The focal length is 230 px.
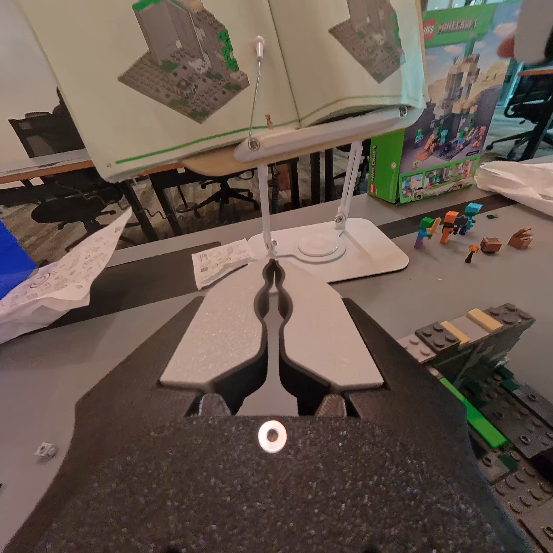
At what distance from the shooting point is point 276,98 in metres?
0.228

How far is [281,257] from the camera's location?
366 millimetres

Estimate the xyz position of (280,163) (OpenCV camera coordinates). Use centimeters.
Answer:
(2.8, -71.9, 147.2)

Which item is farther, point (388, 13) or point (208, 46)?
point (388, 13)

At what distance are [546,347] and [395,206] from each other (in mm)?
326

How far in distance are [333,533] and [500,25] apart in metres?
0.620

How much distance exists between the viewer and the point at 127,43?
18.5 cm

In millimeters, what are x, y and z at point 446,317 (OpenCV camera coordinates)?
(181, 44, 246)

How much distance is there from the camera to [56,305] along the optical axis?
25.0 centimetres

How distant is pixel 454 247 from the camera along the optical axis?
1.107ft

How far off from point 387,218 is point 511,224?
177 millimetres

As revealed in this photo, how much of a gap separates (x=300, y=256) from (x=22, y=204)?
5474 millimetres

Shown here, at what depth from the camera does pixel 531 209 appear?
0.389 m

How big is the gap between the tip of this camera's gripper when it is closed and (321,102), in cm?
18.8

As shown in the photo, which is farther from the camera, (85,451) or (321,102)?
(321,102)

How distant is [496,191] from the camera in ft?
1.497

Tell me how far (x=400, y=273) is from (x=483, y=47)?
0.387 metres

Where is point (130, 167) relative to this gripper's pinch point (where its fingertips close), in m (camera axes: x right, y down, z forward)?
(-0.124, -0.085, 0.056)

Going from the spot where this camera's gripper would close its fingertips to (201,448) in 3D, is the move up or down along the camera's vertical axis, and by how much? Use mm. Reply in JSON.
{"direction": "down", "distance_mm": 44}

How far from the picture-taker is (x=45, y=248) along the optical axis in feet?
7.527

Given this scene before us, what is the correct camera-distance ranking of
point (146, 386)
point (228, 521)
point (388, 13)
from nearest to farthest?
point (228, 521) → point (146, 386) → point (388, 13)

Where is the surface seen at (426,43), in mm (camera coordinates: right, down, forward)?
(217, -336, 335)

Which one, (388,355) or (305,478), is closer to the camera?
(305,478)

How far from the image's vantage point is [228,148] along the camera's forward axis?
0.740 ft

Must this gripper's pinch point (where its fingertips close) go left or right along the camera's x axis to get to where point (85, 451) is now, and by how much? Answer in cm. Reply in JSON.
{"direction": "left", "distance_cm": 3.9}

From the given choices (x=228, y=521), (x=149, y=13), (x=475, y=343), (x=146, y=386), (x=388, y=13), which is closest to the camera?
(x=228, y=521)

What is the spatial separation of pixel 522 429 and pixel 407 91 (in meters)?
0.335
